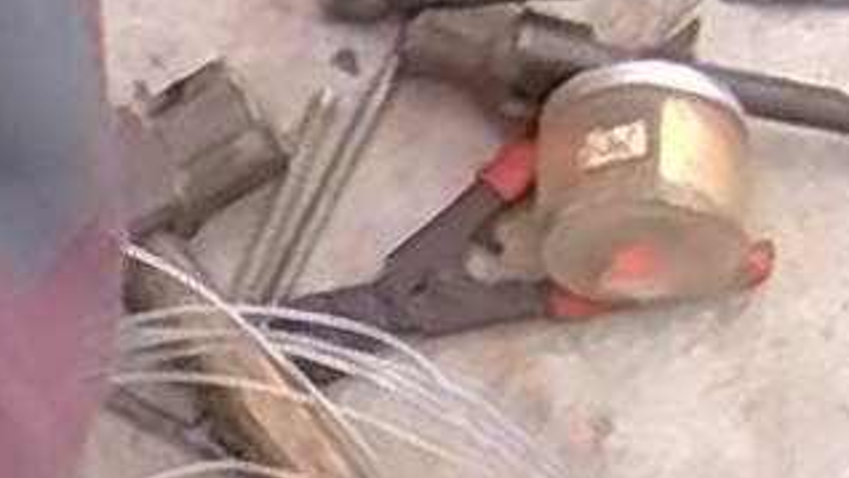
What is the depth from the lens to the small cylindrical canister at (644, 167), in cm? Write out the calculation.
Edge pixels: (649, 58), (649, 307)
Actual size parallel to the image plane: about 9.8 cm
Size in pixels = 307 - 58 = 249 px
Focal length: about 2040 px
Depth = focal length * actual size / size in pixels = 2040 * 9.8 / 249 = 80.3 cm
